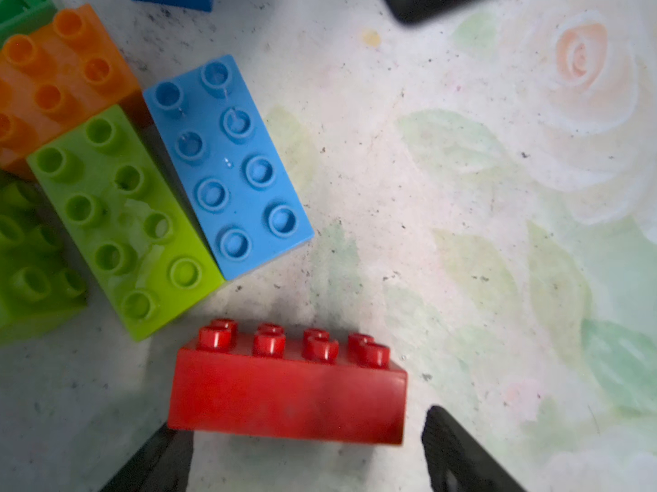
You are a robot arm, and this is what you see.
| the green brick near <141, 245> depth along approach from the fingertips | 16 mm. |
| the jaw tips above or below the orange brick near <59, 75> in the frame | Below. |
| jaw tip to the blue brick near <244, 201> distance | 64 mm. |
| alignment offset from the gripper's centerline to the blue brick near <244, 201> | 20 mm left; 55 mm up. |
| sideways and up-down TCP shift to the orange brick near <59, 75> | 74 mm left; 88 mm up. |
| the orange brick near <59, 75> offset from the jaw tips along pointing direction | 39 mm. |
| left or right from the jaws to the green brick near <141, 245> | Left. |
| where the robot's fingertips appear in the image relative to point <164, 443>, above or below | Above. |
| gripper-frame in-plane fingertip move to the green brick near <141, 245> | 49 mm left; 46 mm up. |
